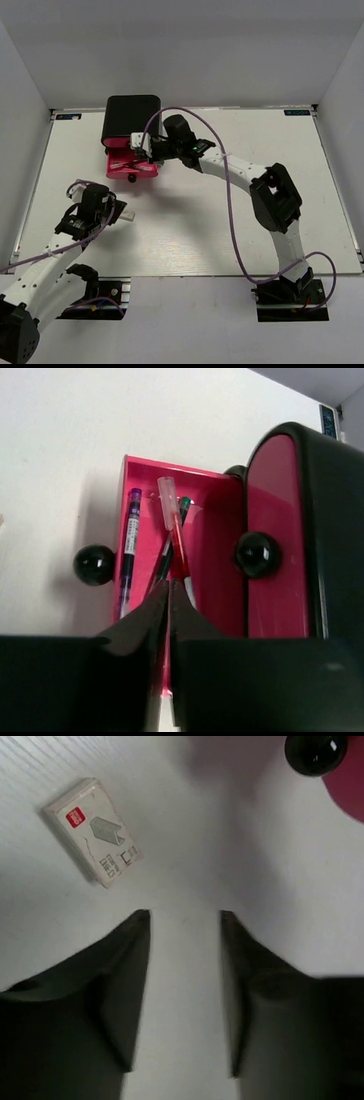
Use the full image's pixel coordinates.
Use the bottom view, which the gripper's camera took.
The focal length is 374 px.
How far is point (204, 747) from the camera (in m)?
0.25
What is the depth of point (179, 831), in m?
0.26
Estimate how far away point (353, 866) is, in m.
0.44
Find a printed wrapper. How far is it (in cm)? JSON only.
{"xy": [95, 831], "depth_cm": 19.8}
